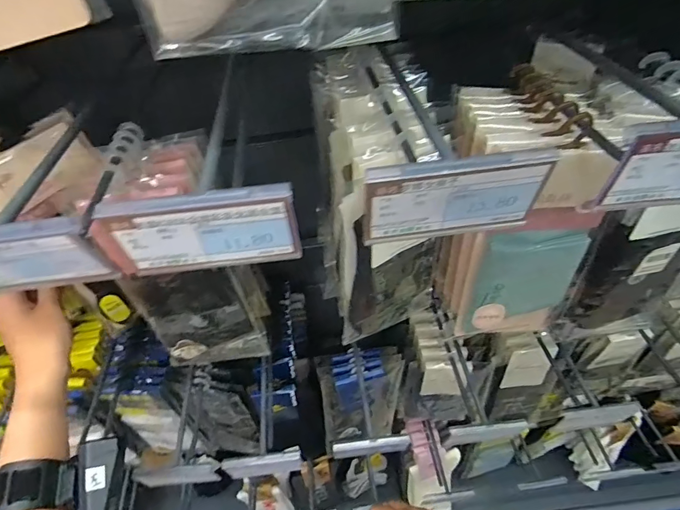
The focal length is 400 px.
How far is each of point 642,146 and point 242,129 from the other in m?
0.329

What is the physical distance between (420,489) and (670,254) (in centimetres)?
62.2

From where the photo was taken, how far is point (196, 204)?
16.5 centimetres

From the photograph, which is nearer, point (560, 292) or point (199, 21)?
point (199, 21)

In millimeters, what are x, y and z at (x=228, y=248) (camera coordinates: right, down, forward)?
(-52, -3, 185)

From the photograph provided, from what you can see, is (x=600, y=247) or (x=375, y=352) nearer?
(x=600, y=247)

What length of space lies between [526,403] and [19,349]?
651mm

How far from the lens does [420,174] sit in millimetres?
168

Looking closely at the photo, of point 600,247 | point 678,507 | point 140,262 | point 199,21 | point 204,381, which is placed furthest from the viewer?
point 678,507

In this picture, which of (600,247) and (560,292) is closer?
(600,247)

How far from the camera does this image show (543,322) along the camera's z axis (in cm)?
41.4

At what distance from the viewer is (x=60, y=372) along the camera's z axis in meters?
0.345

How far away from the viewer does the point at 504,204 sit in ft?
0.619

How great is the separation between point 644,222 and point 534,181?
0.209 m

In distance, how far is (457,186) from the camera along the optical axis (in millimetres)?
174

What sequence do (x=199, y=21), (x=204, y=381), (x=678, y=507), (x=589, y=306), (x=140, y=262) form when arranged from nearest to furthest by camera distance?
(x=199, y=21)
(x=140, y=262)
(x=589, y=306)
(x=204, y=381)
(x=678, y=507)

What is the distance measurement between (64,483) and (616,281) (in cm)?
49.9

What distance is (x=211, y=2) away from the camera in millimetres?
156

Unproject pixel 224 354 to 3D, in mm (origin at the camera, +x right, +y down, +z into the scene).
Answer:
(-128, 110, 439)

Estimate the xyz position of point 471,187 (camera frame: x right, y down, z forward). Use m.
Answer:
(0.056, -0.029, 0.176)

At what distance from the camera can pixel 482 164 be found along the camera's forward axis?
0.167 metres

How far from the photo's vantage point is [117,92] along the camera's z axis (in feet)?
1.264

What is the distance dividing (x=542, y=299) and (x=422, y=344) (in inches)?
8.18
